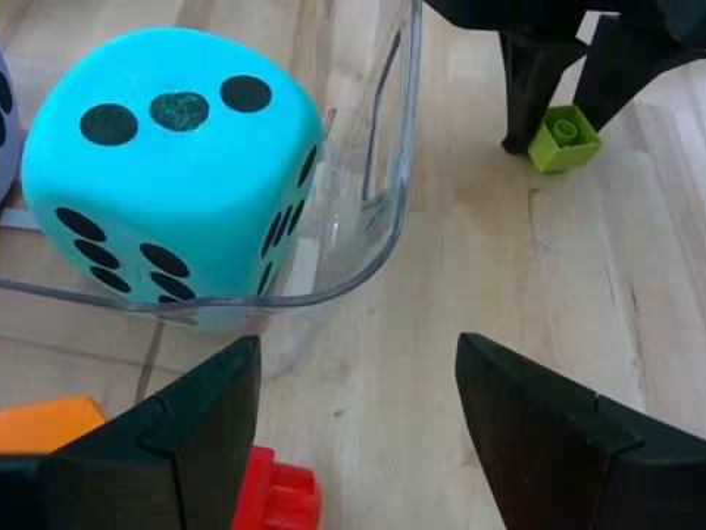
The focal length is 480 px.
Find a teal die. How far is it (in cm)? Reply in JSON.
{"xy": [171, 186], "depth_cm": 13.5}
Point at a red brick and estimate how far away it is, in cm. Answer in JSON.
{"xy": [272, 493], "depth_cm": 15.4}
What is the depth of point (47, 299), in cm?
19.7
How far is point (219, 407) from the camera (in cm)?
7.4
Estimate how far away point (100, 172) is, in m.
0.132
